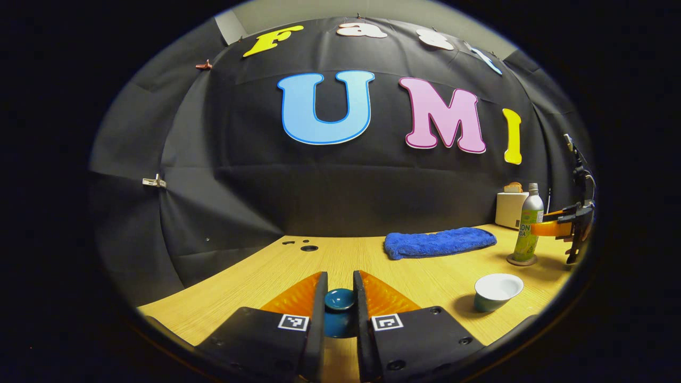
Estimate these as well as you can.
| camera-nearest of the spot at (355, 91) and the dark teal teacup lid @ (339, 300) | dark teal teacup lid @ (339, 300) |
| camera-nearest of the blue towel @ (439, 242) and the spot at (294, 181) | blue towel @ (439, 242) |
| camera-nearest of the spot at (339, 126) and the wooden table @ (298, 266) | wooden table @ (298, 266) |
| the spot at (412, 188) depth estimate (centimetres) | 54.0 |
| est. distance the wooden table @ (298, 266) to the spot at (294, 181) (centimetres) | 31.2 |
| the spot at (383, 232) camera distance (centimetres) | 59.2 |
| range to the spot at (431, 113) (centimetres) | 46.3 |
| depth reading for the spot at (276, 76) (centimetres) | 45.5 |
